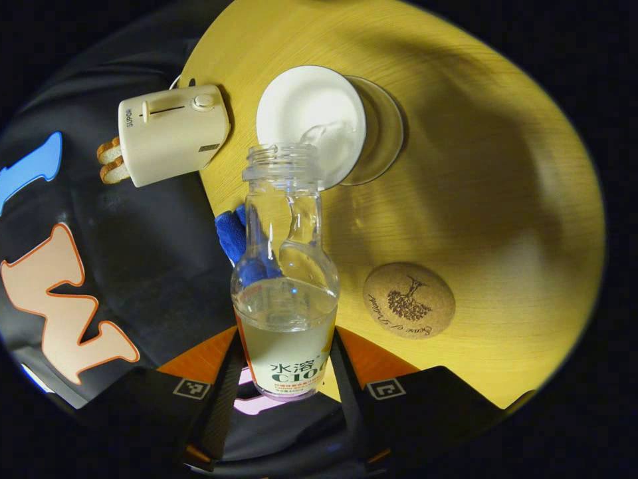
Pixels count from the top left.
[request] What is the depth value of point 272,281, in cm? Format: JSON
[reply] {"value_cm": 8.7}
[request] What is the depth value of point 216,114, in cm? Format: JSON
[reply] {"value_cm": 21.8}
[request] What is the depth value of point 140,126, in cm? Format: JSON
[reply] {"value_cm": 15.2}
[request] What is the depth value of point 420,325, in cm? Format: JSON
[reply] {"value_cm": 15.9}
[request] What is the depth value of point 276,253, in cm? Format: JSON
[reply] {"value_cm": 8.7}
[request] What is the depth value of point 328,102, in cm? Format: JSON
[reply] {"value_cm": 11.1}
